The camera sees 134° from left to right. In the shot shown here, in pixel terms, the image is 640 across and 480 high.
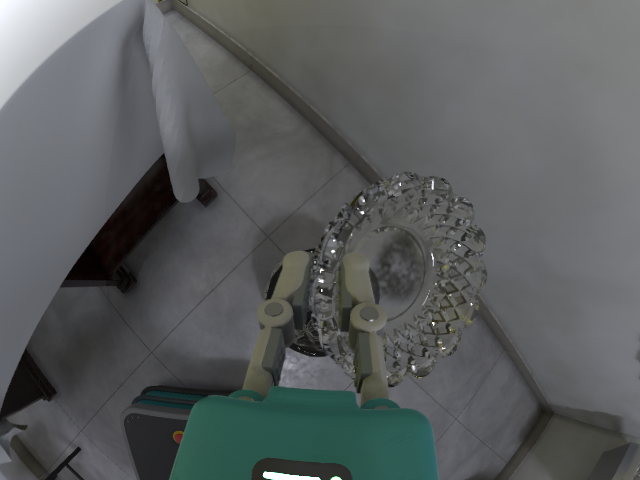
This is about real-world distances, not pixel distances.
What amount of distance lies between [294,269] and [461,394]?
1336 millimetres

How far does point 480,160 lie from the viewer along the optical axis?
582 mm

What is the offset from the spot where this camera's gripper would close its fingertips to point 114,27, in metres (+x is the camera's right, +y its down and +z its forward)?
(-0.217, -0.241, 0.048)

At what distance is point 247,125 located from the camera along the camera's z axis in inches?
38.28

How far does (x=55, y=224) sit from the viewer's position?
0.955 feet

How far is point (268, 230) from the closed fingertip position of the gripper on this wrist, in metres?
0.841

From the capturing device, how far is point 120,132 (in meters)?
0.307

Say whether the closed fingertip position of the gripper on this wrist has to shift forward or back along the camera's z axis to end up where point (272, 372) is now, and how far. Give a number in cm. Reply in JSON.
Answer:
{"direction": "back", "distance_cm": 4.3}

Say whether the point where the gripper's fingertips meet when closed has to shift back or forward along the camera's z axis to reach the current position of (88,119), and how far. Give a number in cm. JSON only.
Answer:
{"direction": "forward", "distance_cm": 11.3}

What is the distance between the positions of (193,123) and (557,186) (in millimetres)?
751

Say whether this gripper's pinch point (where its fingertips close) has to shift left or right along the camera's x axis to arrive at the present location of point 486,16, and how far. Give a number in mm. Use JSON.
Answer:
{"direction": "right", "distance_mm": 296}

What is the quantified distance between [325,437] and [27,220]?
45.7 centimetres

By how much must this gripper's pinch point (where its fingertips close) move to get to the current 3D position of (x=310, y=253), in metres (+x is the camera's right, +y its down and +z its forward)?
(-0.007, -0.012, 0.005)

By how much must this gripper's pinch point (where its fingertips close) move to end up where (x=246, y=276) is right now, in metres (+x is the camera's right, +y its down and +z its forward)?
(-0.251, 0.106, 0.782)

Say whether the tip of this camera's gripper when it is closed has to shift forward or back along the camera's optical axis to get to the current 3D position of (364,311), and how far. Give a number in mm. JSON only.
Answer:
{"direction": "back", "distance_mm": 27}

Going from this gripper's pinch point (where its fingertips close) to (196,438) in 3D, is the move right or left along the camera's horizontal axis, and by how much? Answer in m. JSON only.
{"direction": "left", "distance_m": 0.028}

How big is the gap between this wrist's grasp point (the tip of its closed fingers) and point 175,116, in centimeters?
35.4

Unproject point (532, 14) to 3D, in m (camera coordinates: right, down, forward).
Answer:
(0.351, -0.372, 0.241)

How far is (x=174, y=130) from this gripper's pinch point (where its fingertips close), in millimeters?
362

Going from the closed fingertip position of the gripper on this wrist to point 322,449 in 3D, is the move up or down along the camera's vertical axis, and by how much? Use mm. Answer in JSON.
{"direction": "down", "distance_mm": 23}
